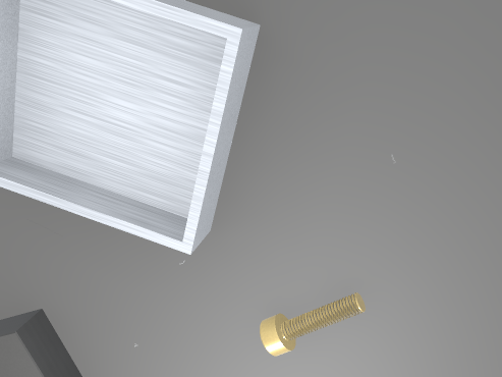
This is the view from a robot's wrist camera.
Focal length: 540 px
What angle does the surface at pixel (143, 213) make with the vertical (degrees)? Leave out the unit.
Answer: 0
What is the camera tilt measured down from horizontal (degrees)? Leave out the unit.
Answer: 65
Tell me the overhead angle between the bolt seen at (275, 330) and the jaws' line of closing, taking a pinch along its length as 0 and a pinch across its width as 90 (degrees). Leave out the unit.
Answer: 31
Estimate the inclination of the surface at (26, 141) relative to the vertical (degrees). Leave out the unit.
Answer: 90
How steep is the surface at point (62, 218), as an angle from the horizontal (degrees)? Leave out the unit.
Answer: 0
